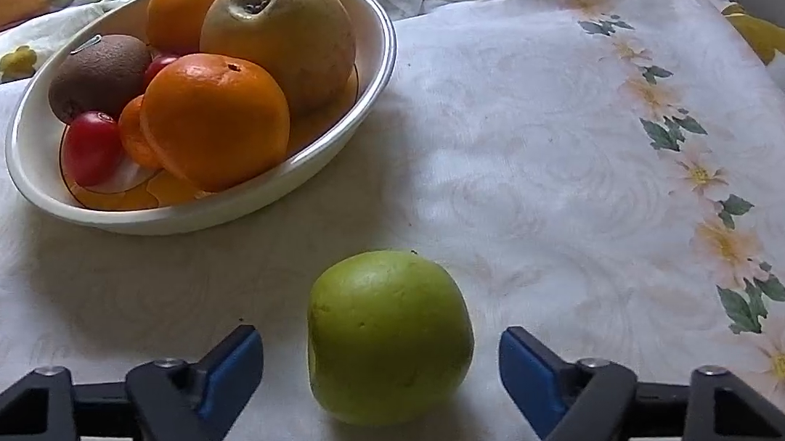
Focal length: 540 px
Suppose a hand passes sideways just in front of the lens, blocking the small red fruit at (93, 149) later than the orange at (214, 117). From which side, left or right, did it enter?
Right.

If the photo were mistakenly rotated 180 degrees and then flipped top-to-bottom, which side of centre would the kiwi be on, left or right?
Right.

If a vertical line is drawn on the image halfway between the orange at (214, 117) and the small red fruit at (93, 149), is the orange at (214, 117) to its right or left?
Right.

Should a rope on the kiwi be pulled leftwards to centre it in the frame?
No.

